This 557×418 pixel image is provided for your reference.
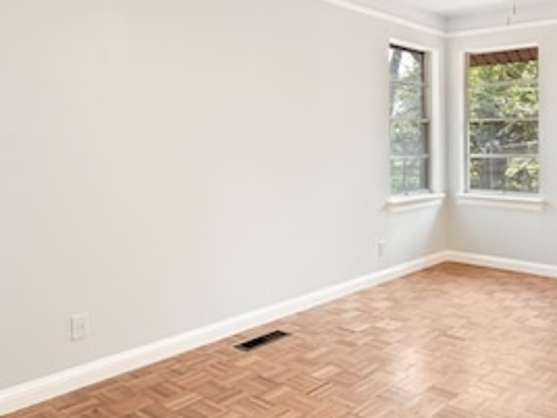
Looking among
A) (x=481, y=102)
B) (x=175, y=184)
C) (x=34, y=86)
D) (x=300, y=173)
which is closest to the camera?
(x=34, y=86)

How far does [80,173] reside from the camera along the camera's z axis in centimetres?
313

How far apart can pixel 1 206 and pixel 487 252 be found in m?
4.24

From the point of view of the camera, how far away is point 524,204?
194 inches

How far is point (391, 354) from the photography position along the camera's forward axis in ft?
11.0

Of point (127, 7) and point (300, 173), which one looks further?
point (300, 173)

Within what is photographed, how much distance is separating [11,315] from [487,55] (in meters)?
4.54

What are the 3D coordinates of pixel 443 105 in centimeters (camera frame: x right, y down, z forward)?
(177, -111, 549)

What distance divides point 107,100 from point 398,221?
293 cm

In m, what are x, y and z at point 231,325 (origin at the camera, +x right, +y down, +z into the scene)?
(-0.27, 0.76, 3.86)

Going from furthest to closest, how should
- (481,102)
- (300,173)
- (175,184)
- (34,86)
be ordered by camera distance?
1. (481,102)
2. (300,173)
3. (175,184)
4. (34,86)

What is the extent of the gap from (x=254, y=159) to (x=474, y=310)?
2.01m

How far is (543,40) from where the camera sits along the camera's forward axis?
183 inches

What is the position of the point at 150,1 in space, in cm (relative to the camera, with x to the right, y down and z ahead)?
(-72, -123, 328)

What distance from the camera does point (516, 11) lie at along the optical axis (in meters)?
4.80

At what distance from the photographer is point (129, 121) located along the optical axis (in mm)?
3273

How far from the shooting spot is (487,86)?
5219 millimetres

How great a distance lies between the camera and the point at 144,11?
3266 millimetres

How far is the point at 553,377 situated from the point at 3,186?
9.73 feet

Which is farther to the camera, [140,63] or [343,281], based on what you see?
[343,281]

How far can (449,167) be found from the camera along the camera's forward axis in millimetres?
5589

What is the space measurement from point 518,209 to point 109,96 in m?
3.78

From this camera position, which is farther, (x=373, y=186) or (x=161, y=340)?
(x=373, y=186)
